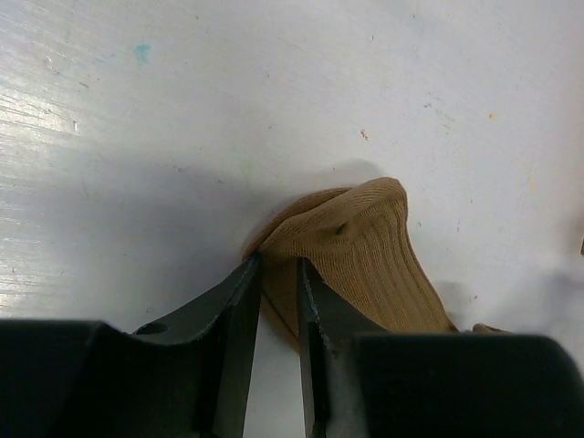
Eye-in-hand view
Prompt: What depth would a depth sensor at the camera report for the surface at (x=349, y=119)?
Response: About 17.1 cm.

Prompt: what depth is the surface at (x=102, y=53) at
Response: About 11.7 cm.

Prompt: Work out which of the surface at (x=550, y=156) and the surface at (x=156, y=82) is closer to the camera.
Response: The surface at (x=156, y=82).

